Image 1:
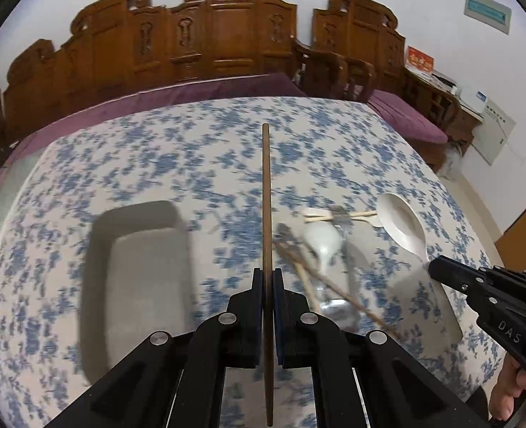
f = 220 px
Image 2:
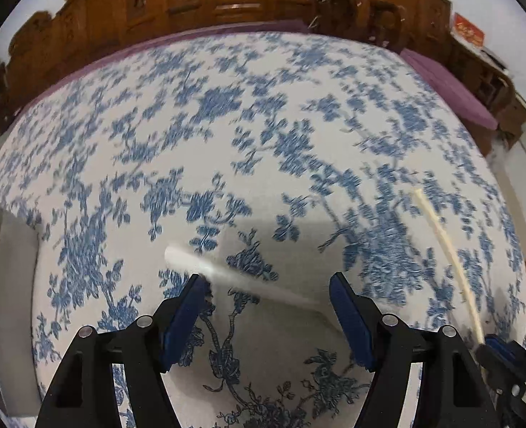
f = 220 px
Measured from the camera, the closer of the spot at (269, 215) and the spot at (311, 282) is the spot at (311, 282).
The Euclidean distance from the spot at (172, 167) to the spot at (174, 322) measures 12.9 centimetres.
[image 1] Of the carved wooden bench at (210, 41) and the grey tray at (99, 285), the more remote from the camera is the carved wooden bench.
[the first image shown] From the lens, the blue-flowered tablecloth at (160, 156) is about 38.3 centimetres away.
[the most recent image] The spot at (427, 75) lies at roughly 48.8 centimetres from the camera.
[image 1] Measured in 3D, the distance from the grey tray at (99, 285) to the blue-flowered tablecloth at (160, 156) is 26.7 centimetres.
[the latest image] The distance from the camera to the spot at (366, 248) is 13.6 centimetres.
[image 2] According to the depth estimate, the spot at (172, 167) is 16.8 centimetres from the camera.
